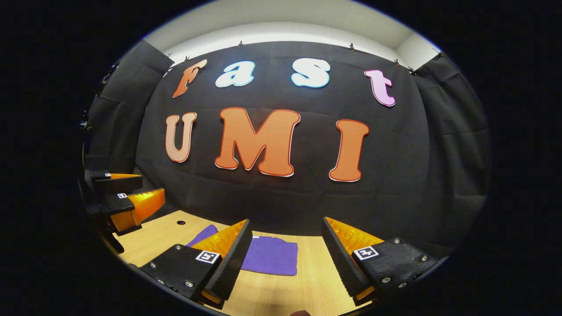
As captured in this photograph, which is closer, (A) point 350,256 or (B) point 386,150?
(A) point 350,256

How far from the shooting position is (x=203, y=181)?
2.085 ft

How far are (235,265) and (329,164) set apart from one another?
55.3cm

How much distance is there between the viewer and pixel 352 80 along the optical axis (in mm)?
515

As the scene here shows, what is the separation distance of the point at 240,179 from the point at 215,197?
20.0cm

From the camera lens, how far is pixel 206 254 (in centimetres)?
6.3

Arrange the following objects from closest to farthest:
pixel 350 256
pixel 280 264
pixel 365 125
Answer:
pixel 350 256
pixel 280 264
pixel 365 125

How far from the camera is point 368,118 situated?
0.53 m

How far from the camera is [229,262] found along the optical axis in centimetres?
6.7

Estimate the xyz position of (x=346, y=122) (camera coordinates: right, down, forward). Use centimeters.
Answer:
(27.1, -19.1, 53.5)

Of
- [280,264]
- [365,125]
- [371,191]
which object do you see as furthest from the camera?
[371,191]

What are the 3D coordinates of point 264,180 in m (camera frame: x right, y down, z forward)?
(-0.079, 0.092, 0.604)

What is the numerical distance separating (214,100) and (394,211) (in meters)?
1.20

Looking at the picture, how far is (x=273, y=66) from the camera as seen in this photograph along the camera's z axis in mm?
559

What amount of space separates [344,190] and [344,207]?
0.360ft

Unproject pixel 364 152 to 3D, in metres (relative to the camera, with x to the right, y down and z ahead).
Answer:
(0.365, -0.047, 0.550)

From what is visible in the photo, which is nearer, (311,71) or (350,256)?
(350,256)

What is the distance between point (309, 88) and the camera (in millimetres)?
541

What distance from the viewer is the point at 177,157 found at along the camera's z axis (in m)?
0.62

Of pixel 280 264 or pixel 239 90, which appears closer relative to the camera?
pixel 280 264

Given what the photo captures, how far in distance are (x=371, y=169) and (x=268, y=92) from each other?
0.61 m

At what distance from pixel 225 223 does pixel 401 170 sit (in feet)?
3.40

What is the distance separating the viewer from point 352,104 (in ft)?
1.73
